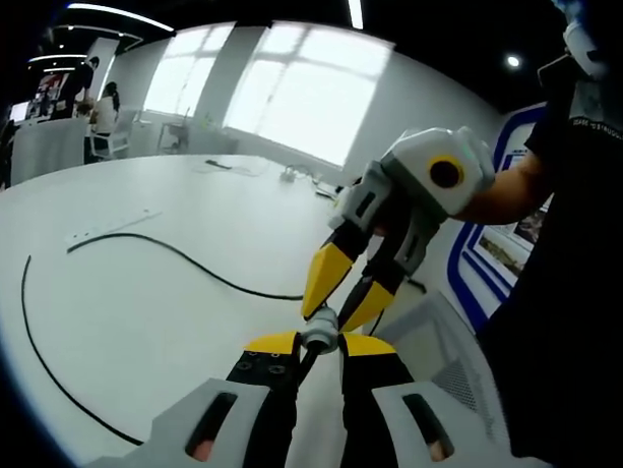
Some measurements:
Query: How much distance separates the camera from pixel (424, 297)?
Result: approx. 31.9 centimeters
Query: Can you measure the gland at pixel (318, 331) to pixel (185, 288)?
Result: approx. 30.9 centimeters
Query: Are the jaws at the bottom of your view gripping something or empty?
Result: They are gripping a small grey fitting.
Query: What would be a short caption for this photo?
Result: Two grippers handling a cable fitting
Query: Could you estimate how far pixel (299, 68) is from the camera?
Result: approx. 206.9 centimeters
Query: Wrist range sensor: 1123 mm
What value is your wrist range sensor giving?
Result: 1123 mm
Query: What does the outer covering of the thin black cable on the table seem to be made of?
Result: Rubber or plastic
